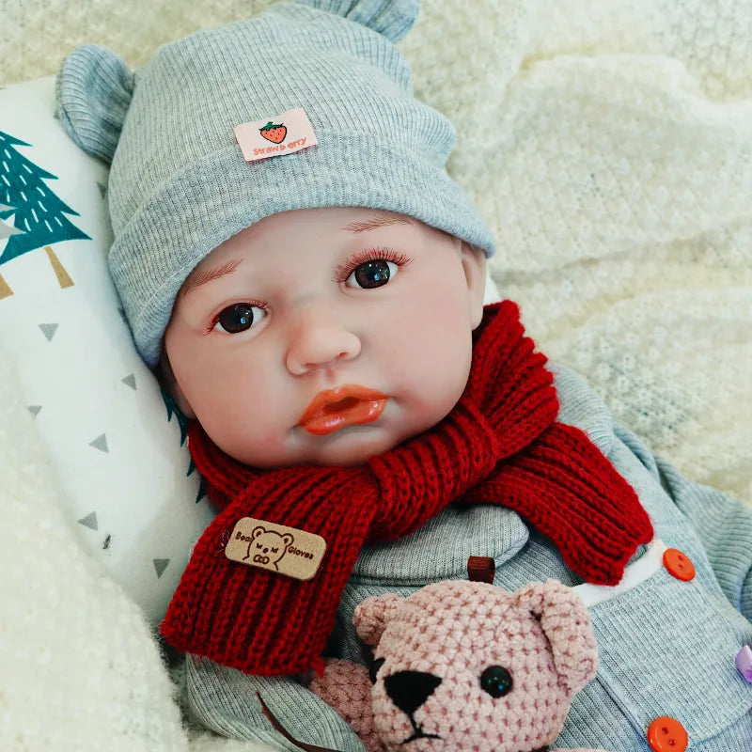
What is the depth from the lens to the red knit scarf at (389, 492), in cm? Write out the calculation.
Opposite edges: (160, 634), (605, 457)
True span across the line of sight ≈ 16.3 cm
Apparent span = √((605 − 160)² + (634 − 457)²) = 479 px
Focal length ≈ 1620 px
Depth = focal length × true span / apparent span = 1620 × 16.3 / 479 = 55.1 cm
